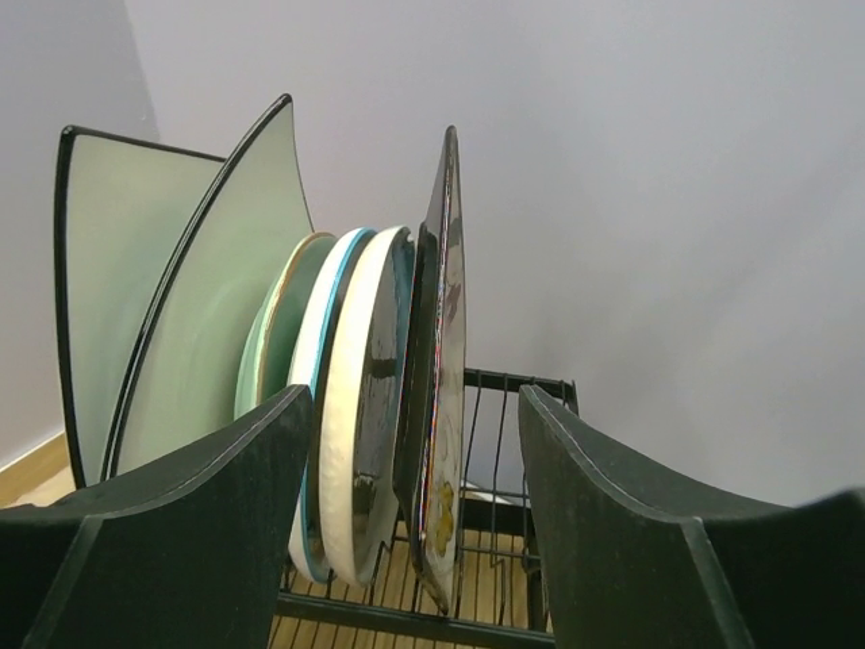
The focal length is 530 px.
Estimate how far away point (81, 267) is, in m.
0.22
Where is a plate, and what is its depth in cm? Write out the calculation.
Location: (358, 506)
Endpoints: (351, 584), (374, 237)
Apparent size = sqrt((374 - 351)**2 + (584 - 237)**2) = 348 px
Real size ~ 16.9 cm
Distance from the camera = focal length * real size / apparent size = 530 * 16.9 / 348 = 25.7 cm
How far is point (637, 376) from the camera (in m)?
0.52
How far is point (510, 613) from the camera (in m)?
0.50
